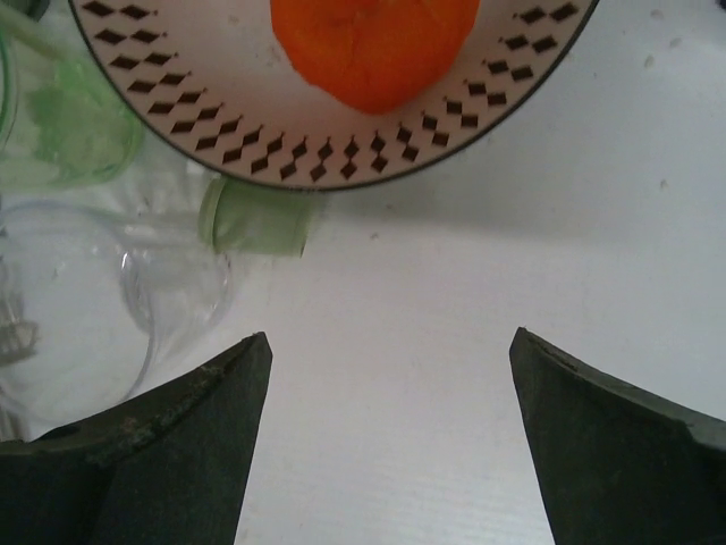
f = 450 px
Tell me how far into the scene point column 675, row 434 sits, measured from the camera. 6.6 centimeters
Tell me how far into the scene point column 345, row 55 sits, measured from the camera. 15.5 centimeters
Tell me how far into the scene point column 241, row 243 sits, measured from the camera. 18.4 centimeters
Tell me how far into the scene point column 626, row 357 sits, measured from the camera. 18.2 centimeters
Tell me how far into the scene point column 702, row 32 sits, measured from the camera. 16.2 centimeters
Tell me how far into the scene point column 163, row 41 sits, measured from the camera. 17.7 centimeters
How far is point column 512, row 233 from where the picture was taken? 18.3 centimeters
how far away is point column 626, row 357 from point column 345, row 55 16.3 centimeters
